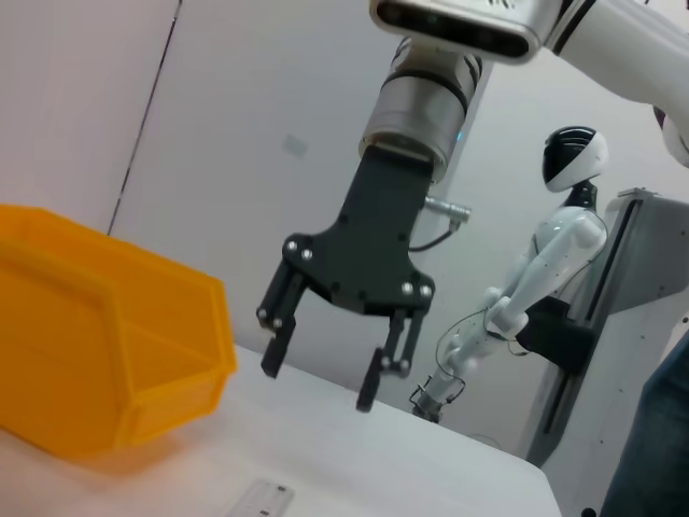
Q: So which is further, pixel (86, 37) or pixel (518, 195)?
A: pixel (518, 195)
Q: how far apart pixel (518, 195) and the trash can at pixel (98, 355)
Answer in m. Number only.
A: 2.071
Q: Quick one: depth of pixel (429, 449) (m)? Number only.
A: 0.675
Q: Estimate the real-world distance between pixel (262, 85) and pixel (86, 37). Answer in m. Number only.
A: 0.227
Q: Depth estimate for pixel (520, 395), please. Answer in m. Number only.
A: 2.205
Q: Need to know the nearer one: the trash can at pixel (98, 355) or pixel (262, 85).
A: trash can at pixel (98, 355)
Q: I'd like the distance from the camera to pixel (141, 66). Answer in m. Number only.
A: 0.811
